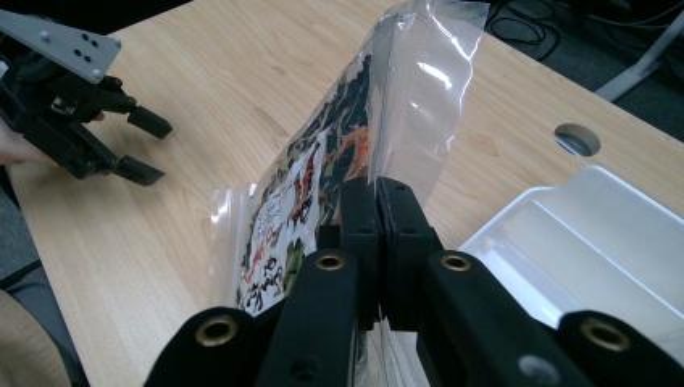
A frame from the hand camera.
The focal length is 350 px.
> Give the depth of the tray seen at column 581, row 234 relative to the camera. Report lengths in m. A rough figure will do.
0.27 m.
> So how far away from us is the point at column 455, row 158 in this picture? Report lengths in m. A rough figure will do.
0.38 m.
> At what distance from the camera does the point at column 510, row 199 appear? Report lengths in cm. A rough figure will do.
35 cm.
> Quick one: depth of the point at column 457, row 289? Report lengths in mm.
64 mm.
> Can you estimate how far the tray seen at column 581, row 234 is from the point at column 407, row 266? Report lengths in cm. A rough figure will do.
26 cm.
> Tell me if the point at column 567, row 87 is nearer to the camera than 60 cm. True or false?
True.
